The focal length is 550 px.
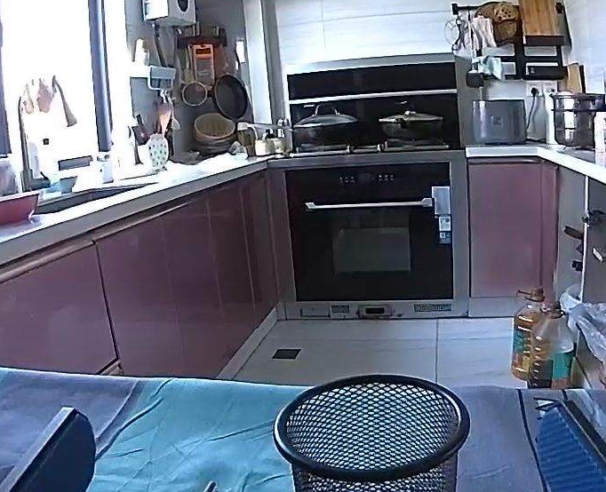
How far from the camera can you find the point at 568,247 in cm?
192.4

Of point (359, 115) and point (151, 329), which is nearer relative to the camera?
point (151, 329)

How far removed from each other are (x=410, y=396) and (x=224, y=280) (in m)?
1.81

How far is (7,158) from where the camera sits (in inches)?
58.94

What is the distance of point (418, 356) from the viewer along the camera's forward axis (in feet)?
6.97

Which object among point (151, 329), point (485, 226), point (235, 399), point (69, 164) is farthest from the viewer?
point (485, 226)

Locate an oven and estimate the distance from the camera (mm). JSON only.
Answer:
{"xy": [365, 232], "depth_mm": 2477}

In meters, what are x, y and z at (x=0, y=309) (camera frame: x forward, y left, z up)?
(0.893, 0.559, -0.114)

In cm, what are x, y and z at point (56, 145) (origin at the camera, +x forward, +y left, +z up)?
(181.3, 89.2, 36.8)

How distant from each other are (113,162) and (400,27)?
1635 mm

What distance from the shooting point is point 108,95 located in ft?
7.73

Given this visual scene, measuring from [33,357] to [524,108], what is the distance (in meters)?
2.26

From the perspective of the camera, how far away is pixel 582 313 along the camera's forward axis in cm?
159.1

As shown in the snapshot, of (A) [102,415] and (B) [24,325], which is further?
(B) [24,325]

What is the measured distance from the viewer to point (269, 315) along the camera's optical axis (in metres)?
2.58

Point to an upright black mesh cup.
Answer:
(370, 488)

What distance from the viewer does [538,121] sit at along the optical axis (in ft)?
8.24

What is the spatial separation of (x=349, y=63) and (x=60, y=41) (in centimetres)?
144.7

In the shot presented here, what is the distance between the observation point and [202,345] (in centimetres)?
181.0
